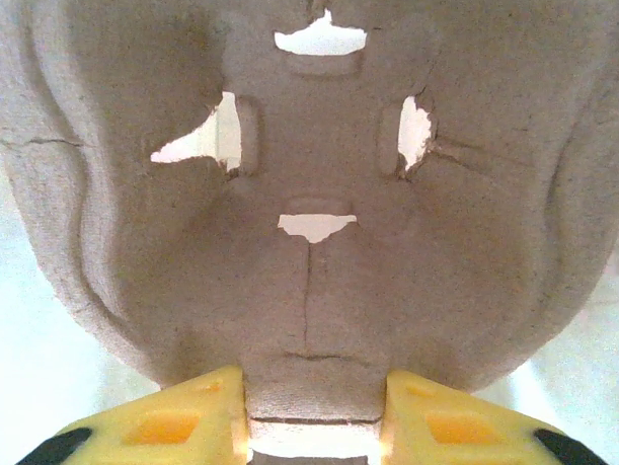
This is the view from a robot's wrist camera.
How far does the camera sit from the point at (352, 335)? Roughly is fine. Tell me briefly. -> 0.08 m or so.
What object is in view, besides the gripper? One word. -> Carrier
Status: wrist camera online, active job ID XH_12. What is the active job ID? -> XH_12
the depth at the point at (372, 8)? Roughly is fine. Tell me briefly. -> Estimated at 0.08 m.
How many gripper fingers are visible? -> Two gripper fingers are visible.
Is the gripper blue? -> No, the gripper's fingers are yellow.
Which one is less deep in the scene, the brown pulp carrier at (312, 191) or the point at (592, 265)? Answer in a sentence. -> The point at (592, 265) sits closer.
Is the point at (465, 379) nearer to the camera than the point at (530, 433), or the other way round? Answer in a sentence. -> The point at (530, 433) is nearer.
